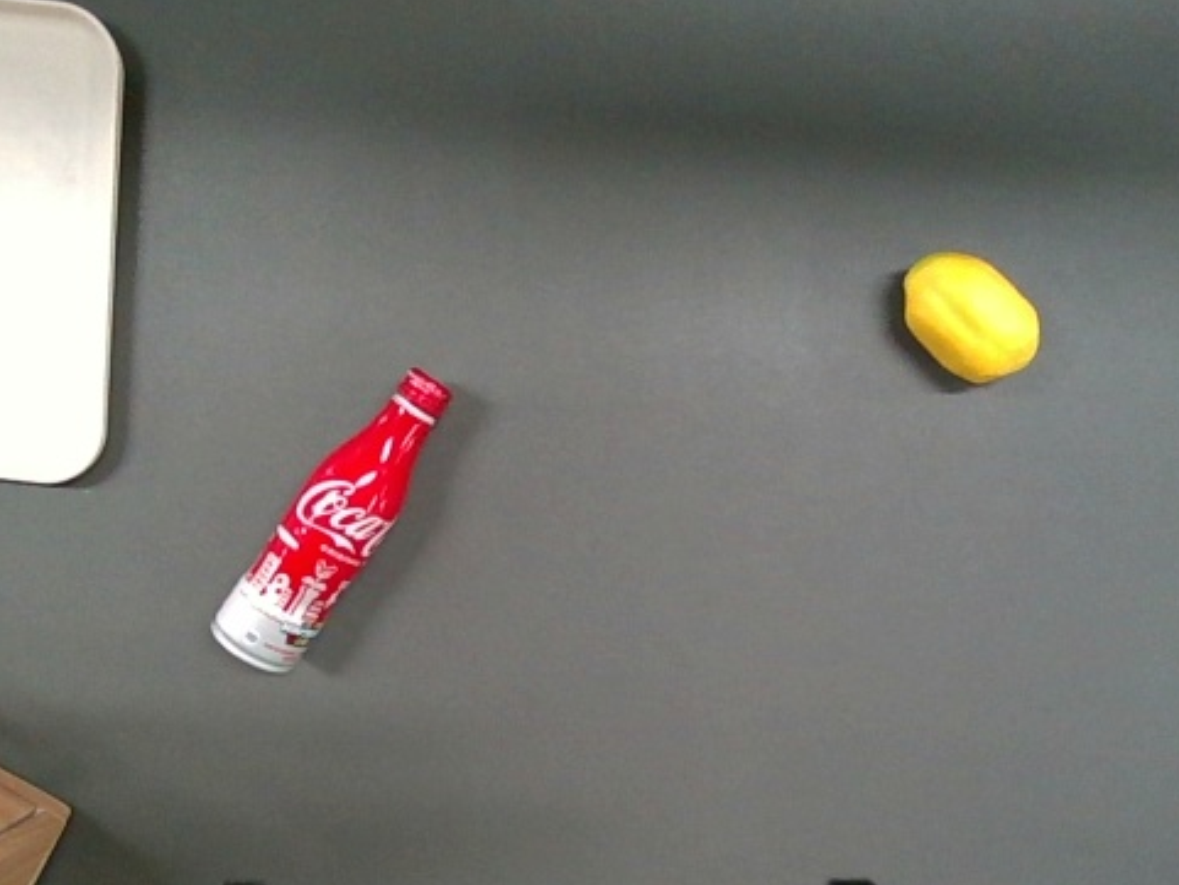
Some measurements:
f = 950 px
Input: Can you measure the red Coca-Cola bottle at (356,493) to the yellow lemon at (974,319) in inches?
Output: 13.6
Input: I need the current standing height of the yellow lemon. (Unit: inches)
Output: 1.8
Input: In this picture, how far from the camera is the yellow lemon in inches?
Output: 19.9
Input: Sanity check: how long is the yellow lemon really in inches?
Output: 3.2
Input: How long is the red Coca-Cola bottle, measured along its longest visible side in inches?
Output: 7.4
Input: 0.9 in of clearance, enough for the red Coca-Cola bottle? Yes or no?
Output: No
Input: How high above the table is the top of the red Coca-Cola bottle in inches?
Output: 2.1
